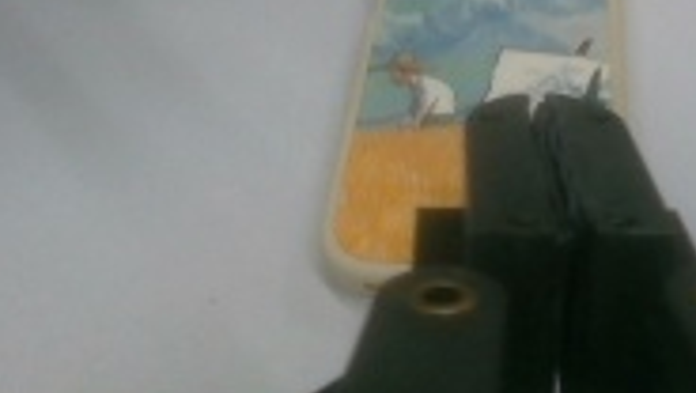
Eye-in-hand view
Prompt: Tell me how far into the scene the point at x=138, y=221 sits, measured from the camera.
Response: 0.237 meters.

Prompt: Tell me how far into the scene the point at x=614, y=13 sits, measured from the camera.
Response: 0.252 meters.

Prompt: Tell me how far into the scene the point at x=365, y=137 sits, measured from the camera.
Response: 0.230 meters.

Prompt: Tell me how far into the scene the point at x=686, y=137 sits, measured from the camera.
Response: 0.229 meters.

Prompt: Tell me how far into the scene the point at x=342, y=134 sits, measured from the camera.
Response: 0.241 meters.

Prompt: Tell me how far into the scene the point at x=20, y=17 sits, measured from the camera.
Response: 0.290 meters.

